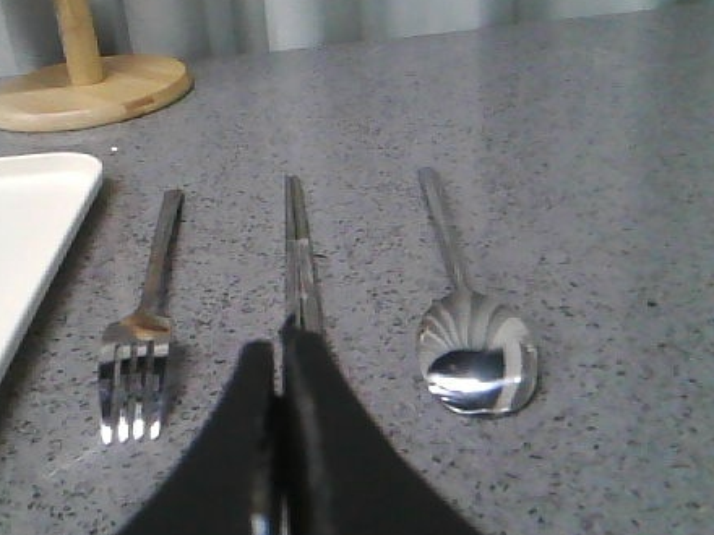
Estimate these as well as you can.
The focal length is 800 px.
fingertip plane to the fork at (135,342) (cm):
13.0
left or right the fork at (135,342):
left
